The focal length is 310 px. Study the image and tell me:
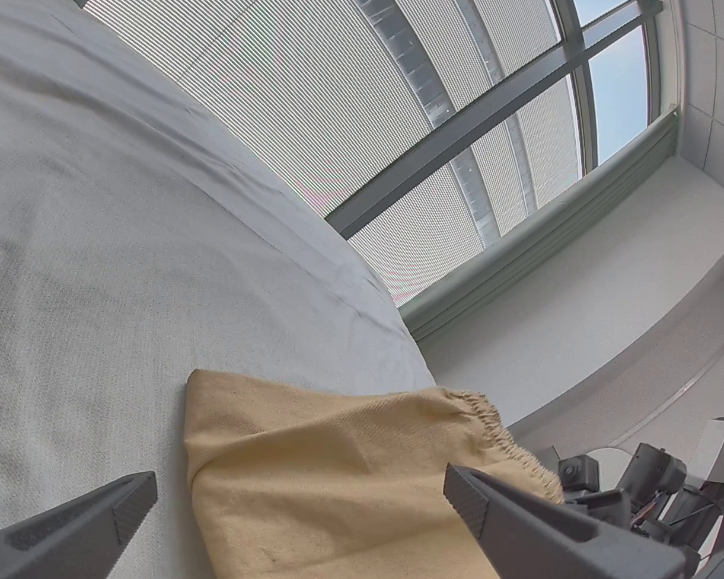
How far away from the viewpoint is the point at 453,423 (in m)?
0.216

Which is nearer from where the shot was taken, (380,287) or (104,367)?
(104,367)

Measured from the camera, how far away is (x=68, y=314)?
140mm

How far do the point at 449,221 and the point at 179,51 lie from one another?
1.445 metres

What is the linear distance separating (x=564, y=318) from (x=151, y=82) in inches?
88.83

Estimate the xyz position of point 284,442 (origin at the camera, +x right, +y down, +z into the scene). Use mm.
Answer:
(-43, 91, 165)

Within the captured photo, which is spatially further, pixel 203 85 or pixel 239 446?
pixel 203 85

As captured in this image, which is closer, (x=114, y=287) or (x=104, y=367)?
(x=104, y=367)

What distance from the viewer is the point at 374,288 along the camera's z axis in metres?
1.277

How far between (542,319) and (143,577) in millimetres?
2191

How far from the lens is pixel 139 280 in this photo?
21.3 cm

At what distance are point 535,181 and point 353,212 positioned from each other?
1.129m

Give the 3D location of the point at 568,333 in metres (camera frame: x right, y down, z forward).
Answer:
(1.285, 0.242, 1.772)

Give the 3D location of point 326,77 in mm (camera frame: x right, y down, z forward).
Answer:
(-102, -814, 1066)

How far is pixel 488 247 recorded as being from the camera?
1855 millimetres

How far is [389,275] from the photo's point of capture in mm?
1777

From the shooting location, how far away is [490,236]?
186.1 centimetres

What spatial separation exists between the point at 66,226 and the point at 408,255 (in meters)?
1.642

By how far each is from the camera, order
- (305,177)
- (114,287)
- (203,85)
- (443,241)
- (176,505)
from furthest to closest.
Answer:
(443,241), (305,177), (203,85), (114,287), (176,505)

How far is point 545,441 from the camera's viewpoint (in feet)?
6.736

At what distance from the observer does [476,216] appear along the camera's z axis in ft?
5.644

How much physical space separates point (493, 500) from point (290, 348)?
12.74 inches

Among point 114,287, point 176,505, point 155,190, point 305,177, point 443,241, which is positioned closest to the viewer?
point 176,505
